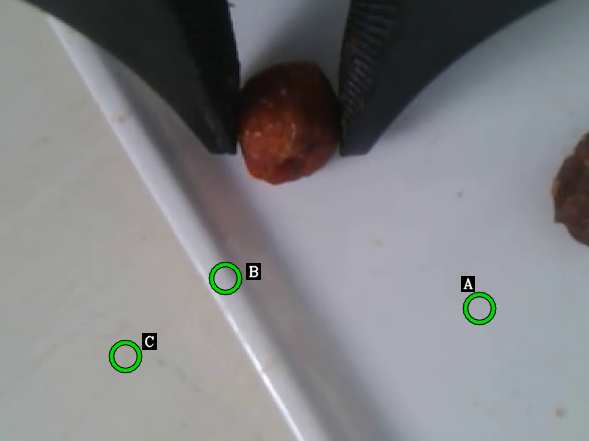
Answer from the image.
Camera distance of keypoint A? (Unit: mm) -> 118 millimetres
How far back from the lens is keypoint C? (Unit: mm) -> 118 millimetres
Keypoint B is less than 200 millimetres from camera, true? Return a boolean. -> true
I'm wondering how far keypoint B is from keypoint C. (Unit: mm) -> 30 millimetres
